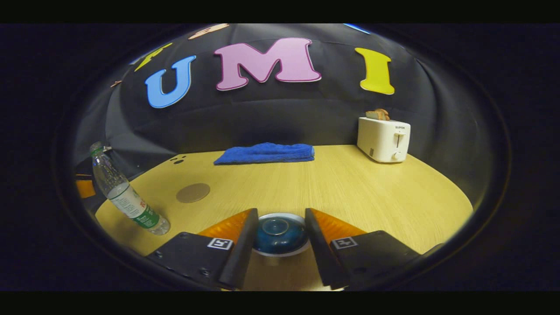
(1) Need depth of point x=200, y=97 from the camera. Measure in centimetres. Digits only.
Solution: 36.9
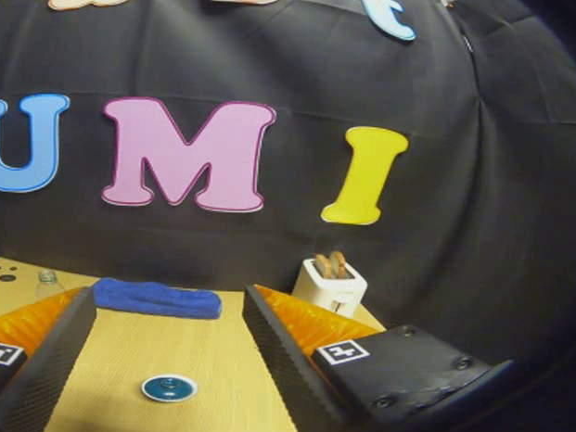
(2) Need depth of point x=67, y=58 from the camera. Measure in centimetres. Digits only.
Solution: 38.2
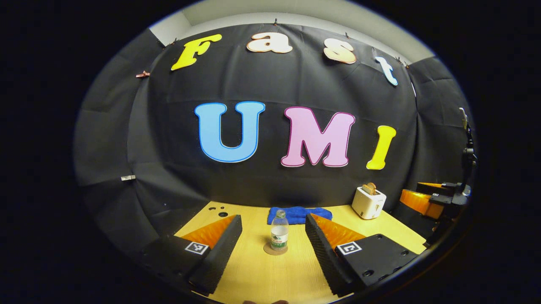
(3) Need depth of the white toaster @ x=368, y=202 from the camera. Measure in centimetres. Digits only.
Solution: 58.3
